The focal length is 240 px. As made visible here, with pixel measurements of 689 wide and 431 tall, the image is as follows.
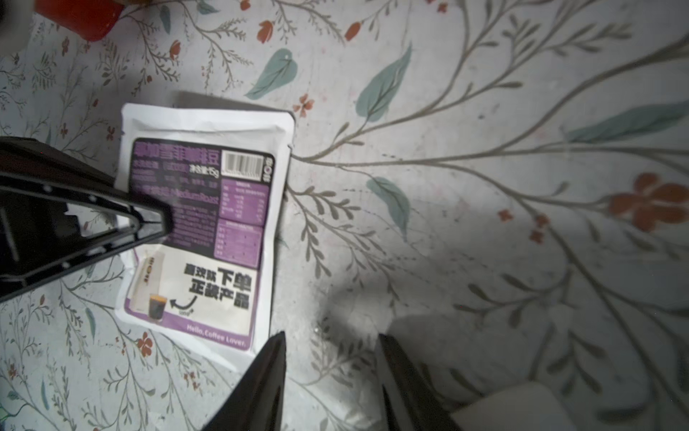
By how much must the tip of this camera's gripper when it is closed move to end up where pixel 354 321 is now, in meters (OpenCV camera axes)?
(0.008, -0.007, 0.008)

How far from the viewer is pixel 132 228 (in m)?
0.122

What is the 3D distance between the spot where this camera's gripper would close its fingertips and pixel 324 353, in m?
0.016

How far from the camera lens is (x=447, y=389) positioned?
87mm

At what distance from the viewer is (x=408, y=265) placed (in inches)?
3.74

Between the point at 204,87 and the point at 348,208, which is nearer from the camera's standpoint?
the point at 348,208

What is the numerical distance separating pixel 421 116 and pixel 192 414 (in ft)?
0.625

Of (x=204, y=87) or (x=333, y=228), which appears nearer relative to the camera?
(x=333, y=228)

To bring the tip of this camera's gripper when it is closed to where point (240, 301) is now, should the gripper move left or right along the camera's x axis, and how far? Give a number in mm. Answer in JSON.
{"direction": "left", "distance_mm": 48}

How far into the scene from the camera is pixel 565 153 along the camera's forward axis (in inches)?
3.06

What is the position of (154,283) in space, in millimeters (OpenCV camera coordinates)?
(-99, 37, 133)

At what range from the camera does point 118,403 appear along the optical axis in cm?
16.9

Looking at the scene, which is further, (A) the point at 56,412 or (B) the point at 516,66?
(A) the point at 56,412

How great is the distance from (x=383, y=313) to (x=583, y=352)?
0.200 feet

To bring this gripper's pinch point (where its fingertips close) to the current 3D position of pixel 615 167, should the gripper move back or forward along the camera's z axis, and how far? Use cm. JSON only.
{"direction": "back", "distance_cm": 2.2}

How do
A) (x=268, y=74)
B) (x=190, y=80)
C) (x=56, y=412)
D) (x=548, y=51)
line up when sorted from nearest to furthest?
1. (x=548, y=51)
2. (x=268, y=74)
3. (x=190, y=80)
4. (x=56, y=412)

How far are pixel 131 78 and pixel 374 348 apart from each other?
23.8cm

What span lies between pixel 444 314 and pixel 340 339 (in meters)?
0.044

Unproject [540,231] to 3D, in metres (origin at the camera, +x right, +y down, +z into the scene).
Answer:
(0.068, 0.006, 0.079)

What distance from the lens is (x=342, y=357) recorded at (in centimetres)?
10.4

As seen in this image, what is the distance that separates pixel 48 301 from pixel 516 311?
352mm

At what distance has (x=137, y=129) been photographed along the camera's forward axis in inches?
5.31

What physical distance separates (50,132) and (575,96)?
1.283 ft

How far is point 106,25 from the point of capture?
195 mm

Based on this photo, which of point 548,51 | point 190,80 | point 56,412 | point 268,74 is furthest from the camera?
point 56,412

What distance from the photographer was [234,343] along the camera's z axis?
12.4 cm

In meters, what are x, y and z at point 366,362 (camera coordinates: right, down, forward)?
(0.014, 0.058, 0.100)
